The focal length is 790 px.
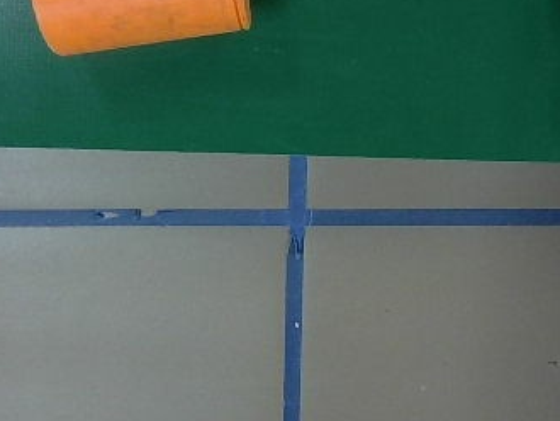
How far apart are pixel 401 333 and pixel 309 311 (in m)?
0.057

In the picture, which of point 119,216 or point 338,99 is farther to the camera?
point 119,216

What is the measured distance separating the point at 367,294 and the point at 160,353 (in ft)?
0.422

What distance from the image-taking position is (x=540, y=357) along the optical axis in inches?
18.89

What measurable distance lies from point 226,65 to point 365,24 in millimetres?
63

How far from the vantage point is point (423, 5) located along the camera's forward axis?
336mm

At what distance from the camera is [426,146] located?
0.354 meters

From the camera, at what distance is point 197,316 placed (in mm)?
468

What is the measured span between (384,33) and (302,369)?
226 mm

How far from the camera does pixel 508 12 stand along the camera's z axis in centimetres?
33.7

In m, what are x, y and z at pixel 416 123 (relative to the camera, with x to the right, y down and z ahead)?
(0.061, -0.039, 0.351)

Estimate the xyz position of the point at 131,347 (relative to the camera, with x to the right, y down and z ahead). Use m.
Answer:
(-0.088, 0.081, 0.475)

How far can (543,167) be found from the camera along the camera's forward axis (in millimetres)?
437

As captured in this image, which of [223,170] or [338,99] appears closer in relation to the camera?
[338,99]

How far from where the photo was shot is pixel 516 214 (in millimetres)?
446

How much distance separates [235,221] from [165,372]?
0.107 meters

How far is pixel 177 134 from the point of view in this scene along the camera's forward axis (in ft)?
1.156

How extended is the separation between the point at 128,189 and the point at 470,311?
0.212 meters

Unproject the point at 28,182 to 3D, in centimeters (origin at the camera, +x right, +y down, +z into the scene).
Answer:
(-13.9, -1.6, 43.8)

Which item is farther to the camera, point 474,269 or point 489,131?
point 474,269

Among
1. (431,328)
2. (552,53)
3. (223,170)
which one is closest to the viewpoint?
(552,53)

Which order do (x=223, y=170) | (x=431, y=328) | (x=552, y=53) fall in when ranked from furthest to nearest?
(x=431, y=328)
(x=223, y=170)
(x=552, y=53)

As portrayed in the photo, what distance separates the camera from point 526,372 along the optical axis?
1.586ft
